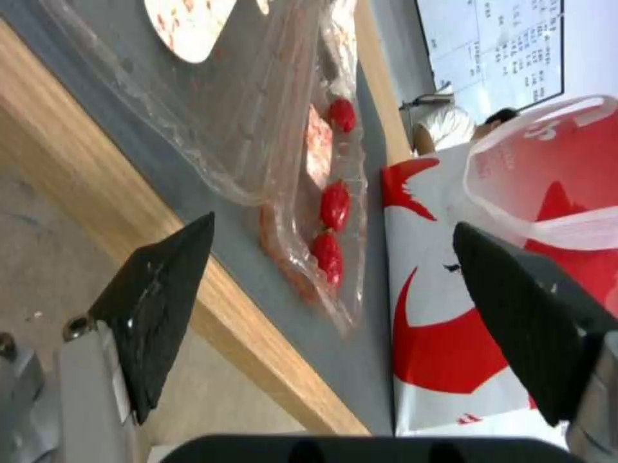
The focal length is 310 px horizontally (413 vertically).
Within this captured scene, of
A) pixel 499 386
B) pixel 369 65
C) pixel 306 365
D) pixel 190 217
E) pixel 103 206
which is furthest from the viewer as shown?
pixel 369 65

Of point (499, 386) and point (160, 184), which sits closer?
point (160, 184)

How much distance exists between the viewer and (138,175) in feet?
0.401

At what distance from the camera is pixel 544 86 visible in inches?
104.25

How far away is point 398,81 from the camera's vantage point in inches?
121.56

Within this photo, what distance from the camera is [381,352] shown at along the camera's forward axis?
338mm

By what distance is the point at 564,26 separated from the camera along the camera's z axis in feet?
7.781

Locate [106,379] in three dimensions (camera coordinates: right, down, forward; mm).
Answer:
(-42, 23, 65)

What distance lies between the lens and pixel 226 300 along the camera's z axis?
0.501ft

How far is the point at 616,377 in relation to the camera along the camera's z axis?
0.067 meters

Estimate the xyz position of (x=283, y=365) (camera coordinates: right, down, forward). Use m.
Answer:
(-0.014, 0.059, 0.185)

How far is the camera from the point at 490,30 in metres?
2.536

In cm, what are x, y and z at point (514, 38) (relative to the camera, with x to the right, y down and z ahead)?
(167.9, -118.9, 252.1)

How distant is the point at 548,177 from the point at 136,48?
334mm

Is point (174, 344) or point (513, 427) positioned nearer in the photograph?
point (174, 344)

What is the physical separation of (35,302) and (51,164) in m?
0.682

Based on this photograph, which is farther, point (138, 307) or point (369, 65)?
point (369, 65)

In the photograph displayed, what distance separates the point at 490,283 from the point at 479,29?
10.076 ft

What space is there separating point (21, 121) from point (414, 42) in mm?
3208

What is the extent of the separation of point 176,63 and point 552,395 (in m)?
0.171

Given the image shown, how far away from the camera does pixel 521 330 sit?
0.091 metres

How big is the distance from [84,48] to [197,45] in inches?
2.35

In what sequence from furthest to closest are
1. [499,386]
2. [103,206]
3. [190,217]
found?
[499,386]
[190,217]
[103,206]
